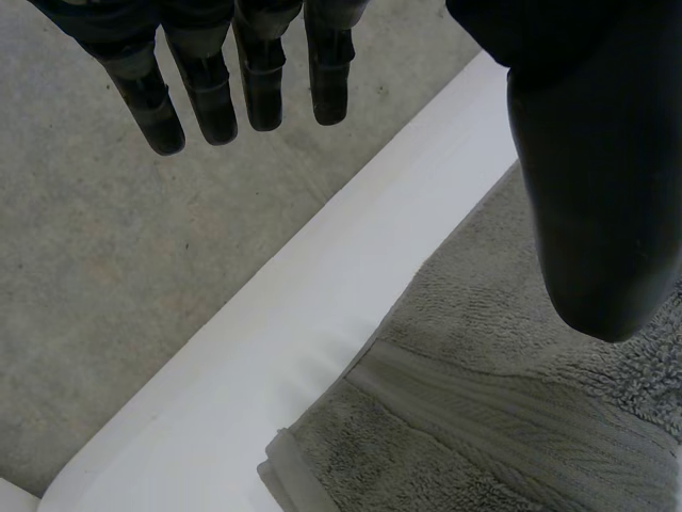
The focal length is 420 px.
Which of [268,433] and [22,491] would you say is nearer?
[268,433]

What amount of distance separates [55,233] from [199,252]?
0.179m

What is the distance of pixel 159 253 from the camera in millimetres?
587

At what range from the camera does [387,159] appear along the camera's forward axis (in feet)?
2.183

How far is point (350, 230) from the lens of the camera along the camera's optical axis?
534 mm

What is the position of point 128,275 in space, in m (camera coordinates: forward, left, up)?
(0.571, 0.293, -0.022)

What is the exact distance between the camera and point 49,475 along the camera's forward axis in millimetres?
545

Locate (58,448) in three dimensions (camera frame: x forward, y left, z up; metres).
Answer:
(0.552, 0.378, -0.252)

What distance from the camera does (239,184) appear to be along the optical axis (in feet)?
2.068

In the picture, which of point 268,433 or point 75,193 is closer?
point 268,433

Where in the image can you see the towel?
[480,428]

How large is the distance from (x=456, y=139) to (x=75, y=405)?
2.012 ft

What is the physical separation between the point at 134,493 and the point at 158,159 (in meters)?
0.407

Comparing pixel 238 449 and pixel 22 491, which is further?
pixel 22 491

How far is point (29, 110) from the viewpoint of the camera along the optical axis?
1.657 ft

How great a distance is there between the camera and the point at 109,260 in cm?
55.9

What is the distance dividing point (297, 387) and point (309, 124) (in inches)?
18.09

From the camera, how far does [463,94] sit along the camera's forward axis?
2.192ft
